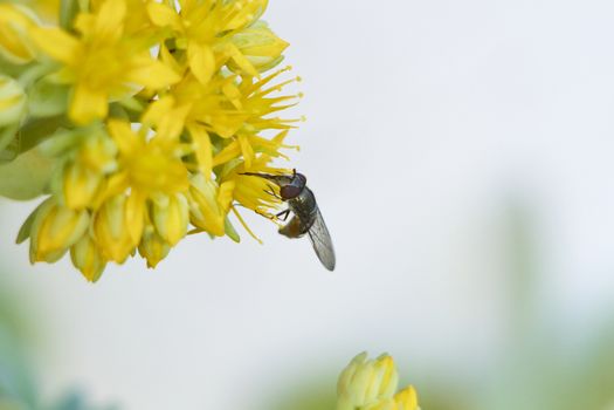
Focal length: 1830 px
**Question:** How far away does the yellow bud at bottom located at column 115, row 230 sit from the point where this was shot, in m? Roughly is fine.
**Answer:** 0.13 metres

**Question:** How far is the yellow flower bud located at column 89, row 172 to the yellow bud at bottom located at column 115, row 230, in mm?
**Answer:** 4 millimetres

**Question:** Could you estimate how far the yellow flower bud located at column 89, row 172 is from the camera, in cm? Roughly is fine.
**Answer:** 13 centimetres

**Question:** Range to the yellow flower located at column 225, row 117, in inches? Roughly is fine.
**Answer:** 5 inches

